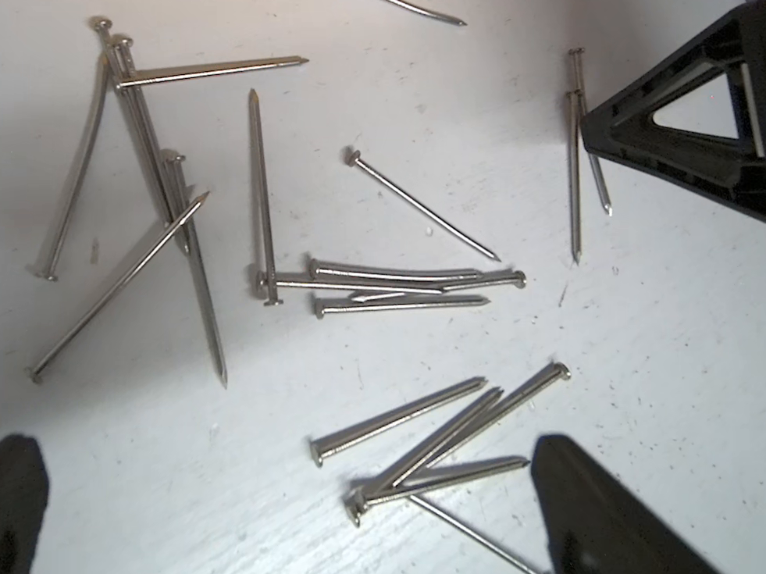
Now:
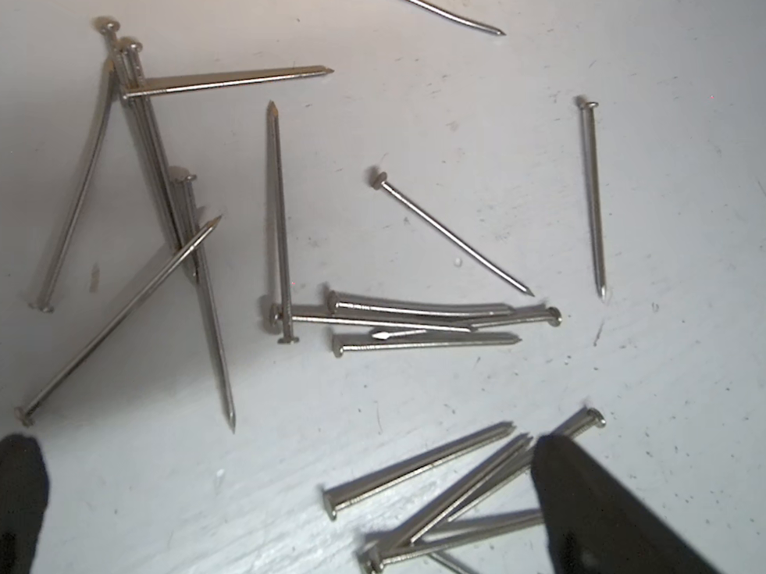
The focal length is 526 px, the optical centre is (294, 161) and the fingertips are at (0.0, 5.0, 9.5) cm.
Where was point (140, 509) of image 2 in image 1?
[141, 459]
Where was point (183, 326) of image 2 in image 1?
[177, 293]
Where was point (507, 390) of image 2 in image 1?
[479, 348]
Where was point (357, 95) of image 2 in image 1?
[331, 82]
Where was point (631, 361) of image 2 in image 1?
[594, 320]
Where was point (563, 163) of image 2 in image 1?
[524, 141]
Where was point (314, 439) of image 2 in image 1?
[300, 394]
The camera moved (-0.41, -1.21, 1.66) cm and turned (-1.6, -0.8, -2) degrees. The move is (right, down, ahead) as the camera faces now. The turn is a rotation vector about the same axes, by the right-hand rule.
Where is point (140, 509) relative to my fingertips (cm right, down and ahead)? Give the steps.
Match in image 1: (141, 459)
Lens distortion: small
Corrected for the turn = (141, 459) rotated by (1.6, 0.8, 2) degrees = (141, 433)
Shift in y = 433 - 509 = -76 px
Pixels from centre = 433 - 161 = 272 px
Depth = (focal length * move down - pixels from centre * move ahead) / shift = (526 * (-1.21) - 272 * 1.66) / (-76) = (-636.46 - 451.52) / (-76) = -1087.98 / (-76) = 14.3 cm
Right of the camera ≈ -4.2 cm
Down from the camera ≈ 8.9 cm
Offset = (right, down, depth) - fingertips = (-4.2, 8.9, 14.3) - (0.0, 5.0, 9.5) = (-4.2, 3.9, 4.8) cm
Between the fingers? no
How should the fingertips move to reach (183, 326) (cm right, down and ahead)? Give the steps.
Match in image 1: (177, 293)
Lens distortion: small
Corrected for the turn = (177, 293) rotated by (1.6, 0.8, 2) degrees = (181, 273)
Shift in y = 273 - 326 = -53 px
Pixels from centre = 273 - 161 = 112 px
Depth = (focal length * move down - pixels from centre * move ahead) / shift = (526 * (-1.21) - 112 * 1.66) / (-53) = (-636.46 - 185.92) / (-53) = -822.38 / (-53) = 15.5 cm
Right of the camera ≈ -3.3 cm
Down from the camera ≈ 4.6 cm
Offset = (right, down, depth) - fingertips = (-3.3, 4.6, 15.5) - (0.0, 5.0, 9.5) = (-3.3, -0.4, 6.0) cm
Between the fingers? no
